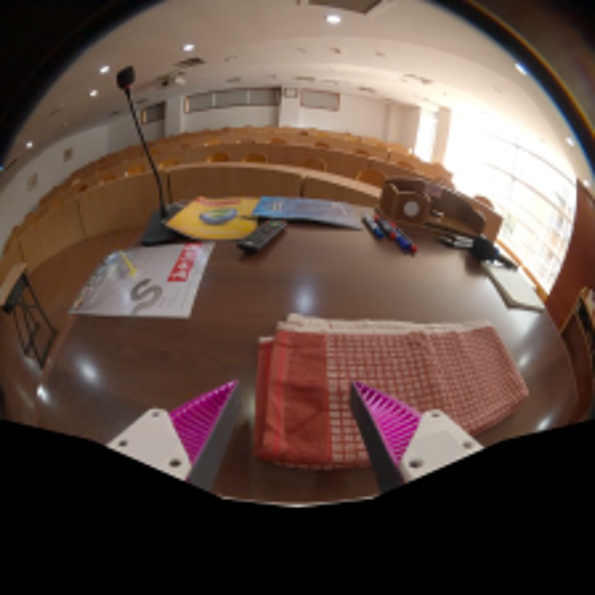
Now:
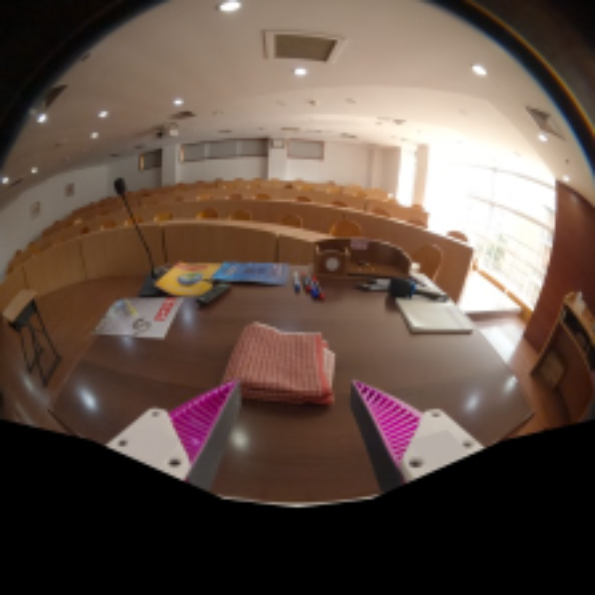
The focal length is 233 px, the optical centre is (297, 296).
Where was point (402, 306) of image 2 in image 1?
[493, 272]
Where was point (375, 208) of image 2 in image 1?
[399, 161]
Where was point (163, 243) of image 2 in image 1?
[168, 188]
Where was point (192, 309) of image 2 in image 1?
[232, 260]
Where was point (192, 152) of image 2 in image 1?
[199, 102]
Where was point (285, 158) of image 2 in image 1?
[298, 107]
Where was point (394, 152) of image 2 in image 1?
[413, 111]
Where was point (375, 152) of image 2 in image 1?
[393, 109]
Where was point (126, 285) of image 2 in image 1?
[127, 239]
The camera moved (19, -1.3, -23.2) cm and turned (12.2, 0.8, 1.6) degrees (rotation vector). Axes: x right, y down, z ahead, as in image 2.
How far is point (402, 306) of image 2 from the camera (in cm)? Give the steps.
Match in image 1: (493, 272)
Lens distortion: too large to triangulate
Estimated depth ≈ 71.6 cm
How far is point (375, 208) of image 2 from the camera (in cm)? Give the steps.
Match in image 1: (399, 161)
Lens distortion: too large to triangulate
Estimated depth ≈ 378.4 cm
